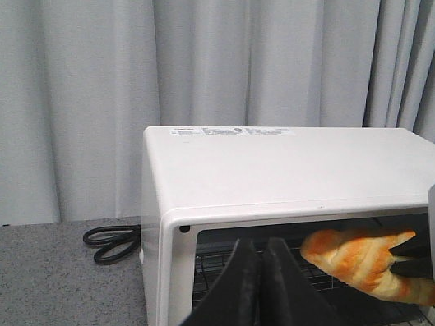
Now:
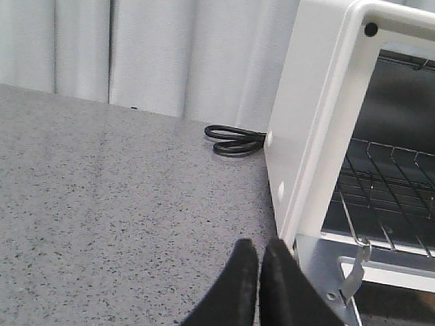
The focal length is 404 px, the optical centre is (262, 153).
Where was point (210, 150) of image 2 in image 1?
[91, 262]
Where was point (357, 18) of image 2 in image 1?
[168, 232]
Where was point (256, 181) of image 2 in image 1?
[139, 288]
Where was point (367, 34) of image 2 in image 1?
[182, 231]
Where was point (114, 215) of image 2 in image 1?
out of view
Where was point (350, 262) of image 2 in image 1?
out of view
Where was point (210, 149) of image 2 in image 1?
[91, 259]
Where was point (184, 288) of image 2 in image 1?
out of view
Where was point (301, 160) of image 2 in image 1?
[156, 322]
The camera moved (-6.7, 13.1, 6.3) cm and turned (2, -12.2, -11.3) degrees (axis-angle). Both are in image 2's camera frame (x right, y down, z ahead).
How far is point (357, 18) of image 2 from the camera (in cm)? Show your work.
Match in image 1: (168, 232)
Lens distortion: small
Without the rotation = (168, 232) rotated by (-2, 12.2, 11.3) degrees = (240, 233)
Parallax in y = 233 - 18 = 215 px
Pixels from centre = 233 - 153 = 80 px
Depth = (focal length * move down - pixels from centre * move ahead) / parallax = (404 * 13.1 - 80 * 6.3) / 215 = (5292.4 - 504) / 215 = 4788.4 / 215 = 22.3 cm
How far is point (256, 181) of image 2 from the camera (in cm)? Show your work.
Match in image 1: (139, 288)
Lens distortion: small
Without the rotation = (139, 288) rotated by (-2, 12.2, 11.3) degrees = (203, 279)
Parallax in y = 279 - 181 = 98 px
Pixels from centre = 279 - 153 = 126 px
Depth = (focal length * move down - pixels from centre * move ahead) / parallax = (404 * 13.1 - 126 * 6.3) / 98 = (5292.4 - 793.8) / 98 = 4498.6 / 98 = 45.9 cm
